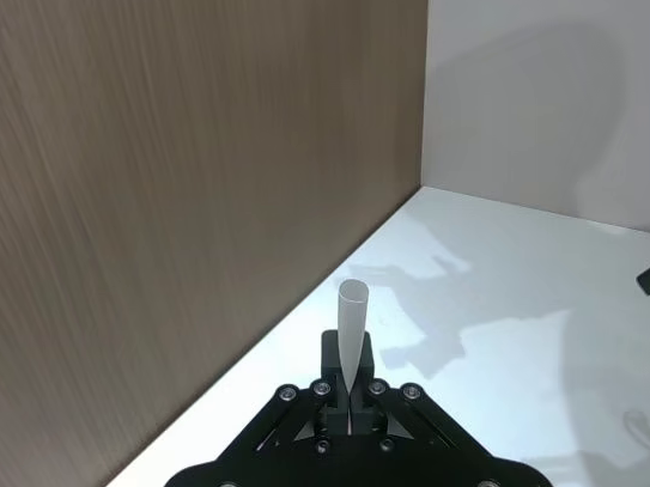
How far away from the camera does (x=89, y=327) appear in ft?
1.076

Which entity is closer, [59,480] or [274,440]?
[274,440]

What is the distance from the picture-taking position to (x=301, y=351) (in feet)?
1.614

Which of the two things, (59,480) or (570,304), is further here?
(570,304)

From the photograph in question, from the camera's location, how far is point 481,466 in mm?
115

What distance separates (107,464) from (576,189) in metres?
0.669

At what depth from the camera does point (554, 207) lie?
0.708 metres

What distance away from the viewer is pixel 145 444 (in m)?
0.408

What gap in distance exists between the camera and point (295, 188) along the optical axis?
1.637ft

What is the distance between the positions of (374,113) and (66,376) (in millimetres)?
454

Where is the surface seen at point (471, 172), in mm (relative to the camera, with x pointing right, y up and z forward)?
(234, 113, 753)

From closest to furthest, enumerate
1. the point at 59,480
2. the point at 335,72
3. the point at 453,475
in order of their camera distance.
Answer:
the point at 453,475
the point at 59,480
the point at 335,72

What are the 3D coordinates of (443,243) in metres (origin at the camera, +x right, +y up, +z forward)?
(0.165, 0.000, 0.658)

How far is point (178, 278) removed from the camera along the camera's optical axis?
0.390 m

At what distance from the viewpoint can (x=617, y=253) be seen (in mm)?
615

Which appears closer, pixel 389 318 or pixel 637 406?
pixel 637 406

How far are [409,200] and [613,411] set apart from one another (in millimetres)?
442

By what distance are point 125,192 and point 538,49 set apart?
21.86 inches

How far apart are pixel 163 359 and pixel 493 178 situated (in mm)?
562

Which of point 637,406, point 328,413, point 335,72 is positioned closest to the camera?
point 328,413

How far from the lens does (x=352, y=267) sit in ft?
2.029

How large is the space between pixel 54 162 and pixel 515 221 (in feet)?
2.013

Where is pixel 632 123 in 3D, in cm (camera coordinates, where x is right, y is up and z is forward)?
(39.6, 15.4, 59.8)
